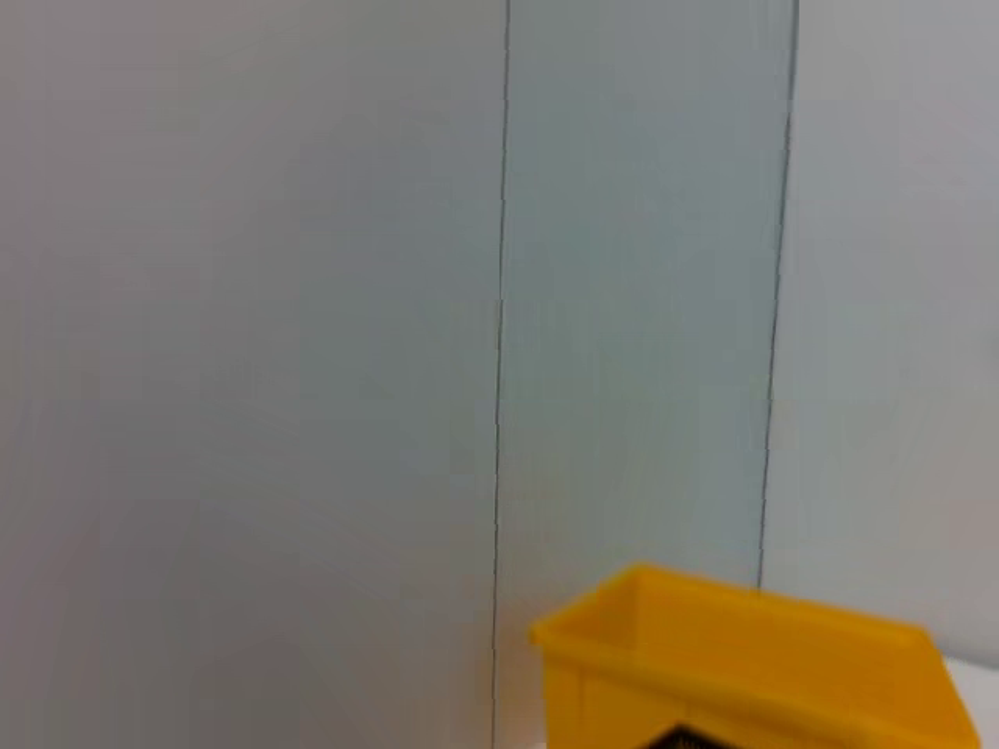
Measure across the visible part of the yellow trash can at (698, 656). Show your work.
True span ≈ 22.9 cm
Opposite edges: (542, 656), (942, 656)
Span in pixels = 942 − 542 = 400 px
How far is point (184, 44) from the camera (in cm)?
39.5
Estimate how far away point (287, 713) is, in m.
0.475
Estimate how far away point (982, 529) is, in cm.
80.3
